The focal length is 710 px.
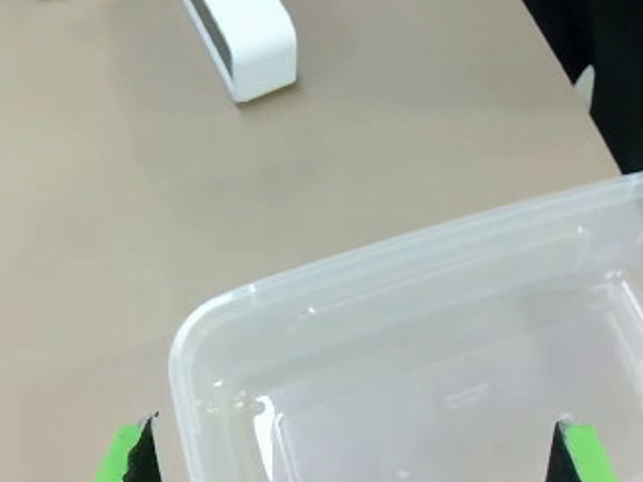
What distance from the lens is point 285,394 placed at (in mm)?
429

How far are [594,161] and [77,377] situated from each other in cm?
39.8

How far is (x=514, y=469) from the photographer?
1.347ft

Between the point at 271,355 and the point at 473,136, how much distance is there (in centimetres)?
22.8

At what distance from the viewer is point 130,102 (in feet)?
1.723

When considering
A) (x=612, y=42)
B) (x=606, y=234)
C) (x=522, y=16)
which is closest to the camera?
(x=606, y=234)

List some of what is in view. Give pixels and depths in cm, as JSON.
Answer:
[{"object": "clock", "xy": [234, 12], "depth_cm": 47.4}, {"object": "counter", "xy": [44, 185], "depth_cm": 49.4}]

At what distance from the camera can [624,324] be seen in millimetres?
450

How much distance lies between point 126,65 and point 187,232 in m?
0.161

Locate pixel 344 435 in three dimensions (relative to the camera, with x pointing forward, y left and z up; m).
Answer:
(0.419, -0.014, -0.118)

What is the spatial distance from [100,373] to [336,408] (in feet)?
0.496

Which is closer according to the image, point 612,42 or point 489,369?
point 489,369

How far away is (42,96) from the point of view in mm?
529

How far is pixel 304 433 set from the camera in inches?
16.48

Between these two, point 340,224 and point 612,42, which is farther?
point 612,42

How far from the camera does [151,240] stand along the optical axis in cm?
47.6

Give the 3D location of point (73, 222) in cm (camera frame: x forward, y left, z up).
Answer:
(48.1, 17.5, 1.3)

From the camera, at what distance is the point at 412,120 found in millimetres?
520
